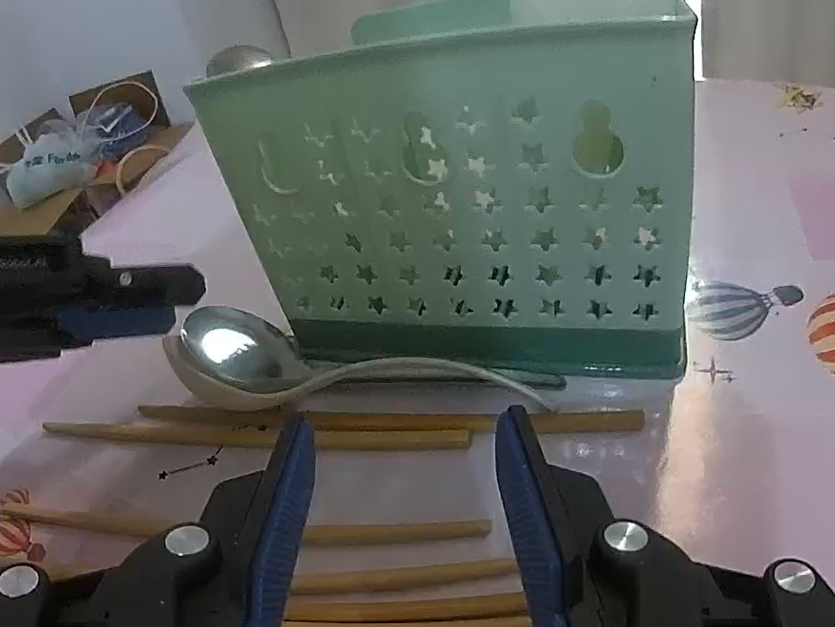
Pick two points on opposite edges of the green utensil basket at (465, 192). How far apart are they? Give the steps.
True span ≈ 14.8 cm
Opposite edges: (428, 353), (447, 0)
Apparent span = √((447 - 428)² + (353 - 0)²) = 354 px
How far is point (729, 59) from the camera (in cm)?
94.2
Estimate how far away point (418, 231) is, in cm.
21.4
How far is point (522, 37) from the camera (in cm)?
15.5
